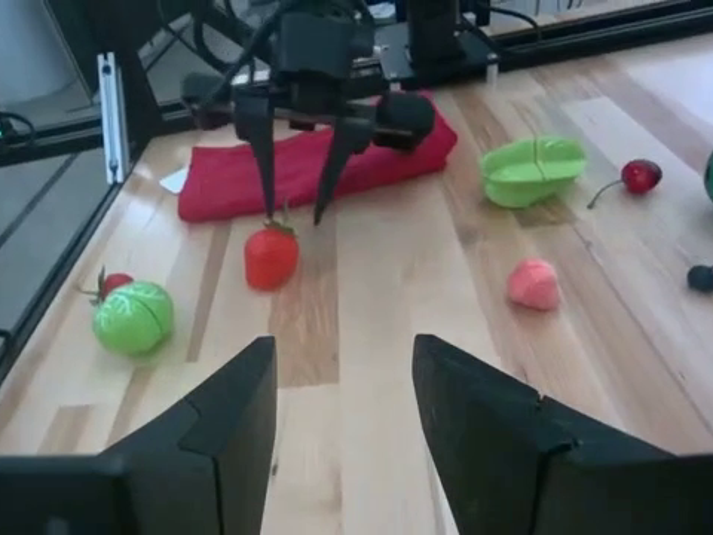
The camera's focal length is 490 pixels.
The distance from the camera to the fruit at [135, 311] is 29.7 centimetres.
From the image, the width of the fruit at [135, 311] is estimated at 4.8 centimetres.
